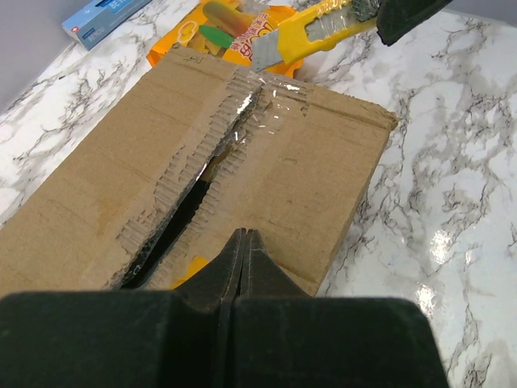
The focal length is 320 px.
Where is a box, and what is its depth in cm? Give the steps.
Pixel: (299, 145)
Edges: (55, 171), (373, 169)
Apparent size = sqrt((373 - 55)**2 + (171 - 169)**2) = 318 px
True size ~ 17.0 cm
Depth = focal length * true size / apparent size = 320 * 17.0 / 318 = 17.1 cm
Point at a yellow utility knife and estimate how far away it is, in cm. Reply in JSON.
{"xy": [317, 28], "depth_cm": 17.2}
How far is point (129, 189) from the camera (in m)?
0.163
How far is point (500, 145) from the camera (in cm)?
34.6
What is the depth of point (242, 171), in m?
0.164
